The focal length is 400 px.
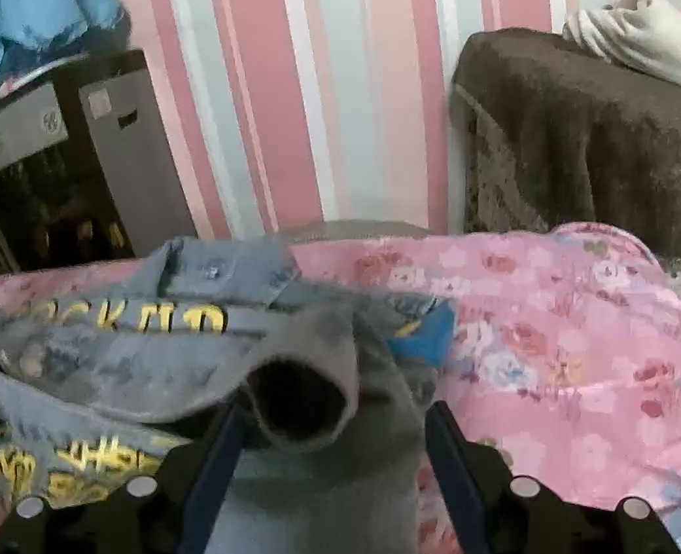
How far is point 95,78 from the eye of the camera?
55.3 centimetres

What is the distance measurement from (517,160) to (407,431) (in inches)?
14.78

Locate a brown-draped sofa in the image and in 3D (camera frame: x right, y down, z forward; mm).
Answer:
(625, 148), at (278, -130, 307)

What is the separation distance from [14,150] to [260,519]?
0.727 metres

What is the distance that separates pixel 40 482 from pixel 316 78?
0.782 m

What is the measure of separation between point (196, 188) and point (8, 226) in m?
0.455

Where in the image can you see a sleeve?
(298, 390)

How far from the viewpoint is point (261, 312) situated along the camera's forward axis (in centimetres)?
25.6

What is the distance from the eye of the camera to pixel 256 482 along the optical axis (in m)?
0.163

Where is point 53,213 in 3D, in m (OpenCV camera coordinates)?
(-0.540, -0.130, 0.614)

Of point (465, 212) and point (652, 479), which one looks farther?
point (465, 212)

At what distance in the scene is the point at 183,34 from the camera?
68.8cm

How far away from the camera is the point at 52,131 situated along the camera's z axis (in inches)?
19.53

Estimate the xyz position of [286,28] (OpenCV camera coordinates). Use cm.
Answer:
(-10.1, -49.0, 67.9)

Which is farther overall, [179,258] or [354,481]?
[179,258]

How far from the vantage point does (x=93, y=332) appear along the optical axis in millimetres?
274

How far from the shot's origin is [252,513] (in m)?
0.155

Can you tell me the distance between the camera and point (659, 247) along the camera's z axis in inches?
12.75

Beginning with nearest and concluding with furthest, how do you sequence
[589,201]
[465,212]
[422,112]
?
[589,201]
[422,112]
[465,212]
